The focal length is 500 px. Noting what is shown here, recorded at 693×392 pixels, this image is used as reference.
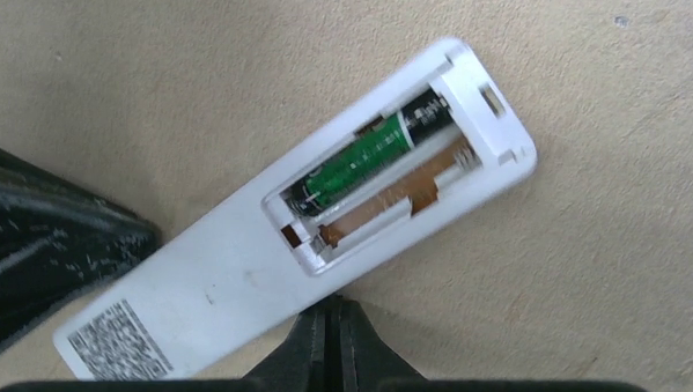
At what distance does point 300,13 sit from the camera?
0.13m

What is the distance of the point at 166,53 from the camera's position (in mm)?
142

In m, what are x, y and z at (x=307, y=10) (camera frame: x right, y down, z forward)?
(-0.010, -0.048, 0.132)

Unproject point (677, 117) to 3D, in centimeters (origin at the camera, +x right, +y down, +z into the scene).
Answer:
(8.0, -1.9, 12.2)

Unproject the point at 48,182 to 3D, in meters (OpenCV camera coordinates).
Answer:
(-0.073, -0.003, 0.122)

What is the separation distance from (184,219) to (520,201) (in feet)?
0.32

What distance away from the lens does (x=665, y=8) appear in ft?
0.38

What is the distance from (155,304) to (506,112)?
10.5 cm

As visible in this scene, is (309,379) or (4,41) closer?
(309,379)

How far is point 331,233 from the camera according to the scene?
4.99 inches

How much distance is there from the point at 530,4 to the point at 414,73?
0.119 ft

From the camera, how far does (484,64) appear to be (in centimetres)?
12.7

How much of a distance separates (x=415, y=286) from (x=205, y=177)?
0.230ft

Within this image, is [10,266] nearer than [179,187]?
Yes

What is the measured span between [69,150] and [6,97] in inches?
1.01

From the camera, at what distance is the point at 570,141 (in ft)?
0.42

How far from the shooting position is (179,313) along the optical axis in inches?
5.43

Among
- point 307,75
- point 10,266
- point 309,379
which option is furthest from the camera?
point 307,75

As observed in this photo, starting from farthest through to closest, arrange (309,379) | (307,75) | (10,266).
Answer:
(307,75), (10,266), (309,379)

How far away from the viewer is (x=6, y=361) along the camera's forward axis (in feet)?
0.61

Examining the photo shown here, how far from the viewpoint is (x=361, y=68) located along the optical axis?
0.13m

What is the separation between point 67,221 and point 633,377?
0.16 m

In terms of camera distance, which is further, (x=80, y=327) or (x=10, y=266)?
(x=80, y=327)
